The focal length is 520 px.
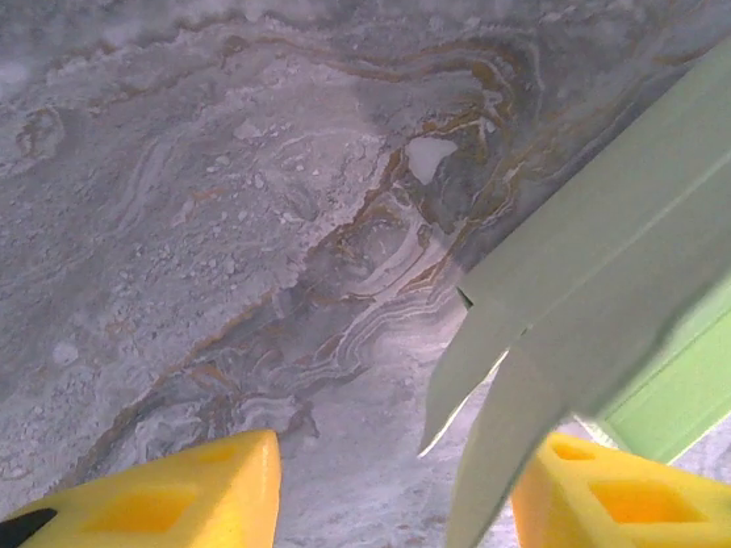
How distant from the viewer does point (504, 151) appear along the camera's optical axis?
218mm

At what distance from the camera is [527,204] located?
0.222m

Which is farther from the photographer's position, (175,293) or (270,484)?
(175,293)

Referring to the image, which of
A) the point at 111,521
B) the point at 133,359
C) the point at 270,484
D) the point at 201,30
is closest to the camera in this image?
the point at 111,521

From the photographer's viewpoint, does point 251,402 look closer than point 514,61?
No

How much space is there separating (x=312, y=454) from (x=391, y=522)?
52mm

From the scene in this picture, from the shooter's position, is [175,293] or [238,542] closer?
[238,542]

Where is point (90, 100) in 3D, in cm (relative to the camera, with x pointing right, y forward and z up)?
(-11.2, 21.2, 7.1)

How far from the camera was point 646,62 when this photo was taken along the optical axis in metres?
0.213

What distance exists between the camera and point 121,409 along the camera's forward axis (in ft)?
0.771

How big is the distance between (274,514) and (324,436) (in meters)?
0.150

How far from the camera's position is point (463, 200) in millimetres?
222

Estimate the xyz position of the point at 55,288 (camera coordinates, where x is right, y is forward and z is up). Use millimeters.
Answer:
(-133, 225, -6)

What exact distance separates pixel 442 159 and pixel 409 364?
9.2cm

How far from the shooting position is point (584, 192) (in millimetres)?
199

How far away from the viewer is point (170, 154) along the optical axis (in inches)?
8.50

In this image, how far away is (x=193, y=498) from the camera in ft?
0.228

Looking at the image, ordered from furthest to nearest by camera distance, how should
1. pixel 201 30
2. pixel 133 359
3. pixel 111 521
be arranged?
pixel 133 359, pixel 201 30, pixel 111 521

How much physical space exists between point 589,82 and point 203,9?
0.163 metres

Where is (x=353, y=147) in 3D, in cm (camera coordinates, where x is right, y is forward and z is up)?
(-0.5, 21.7, 5.3)

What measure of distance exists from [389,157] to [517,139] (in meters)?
0.055

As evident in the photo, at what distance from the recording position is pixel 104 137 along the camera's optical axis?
214 millimetres

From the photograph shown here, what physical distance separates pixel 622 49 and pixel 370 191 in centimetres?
12.3
